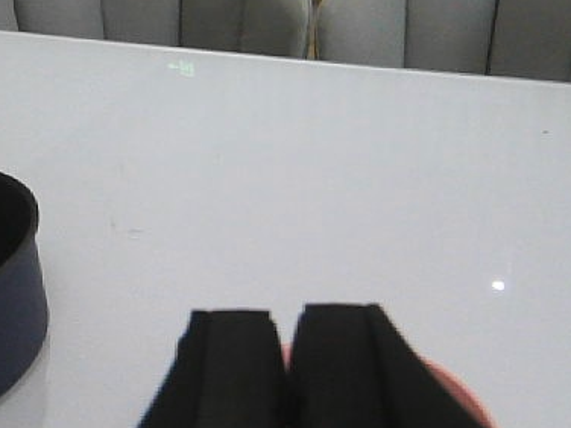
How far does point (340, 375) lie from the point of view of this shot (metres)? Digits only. 0.100
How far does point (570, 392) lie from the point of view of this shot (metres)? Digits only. 0.420
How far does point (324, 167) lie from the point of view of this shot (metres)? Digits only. 0.638
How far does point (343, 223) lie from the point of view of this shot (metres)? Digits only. 0.565
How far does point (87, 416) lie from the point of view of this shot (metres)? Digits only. 0.413
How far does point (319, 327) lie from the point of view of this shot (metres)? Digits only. 0.111
